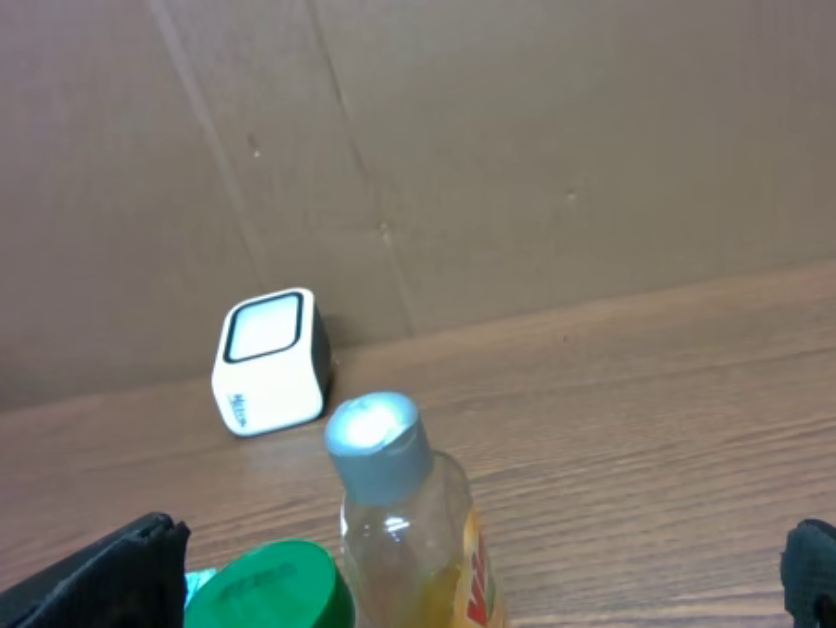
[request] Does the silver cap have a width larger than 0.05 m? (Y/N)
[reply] N
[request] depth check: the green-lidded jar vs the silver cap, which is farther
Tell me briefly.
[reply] Probably the green-lidded jar.
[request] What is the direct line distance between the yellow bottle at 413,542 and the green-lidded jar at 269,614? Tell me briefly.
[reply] 0.086 m
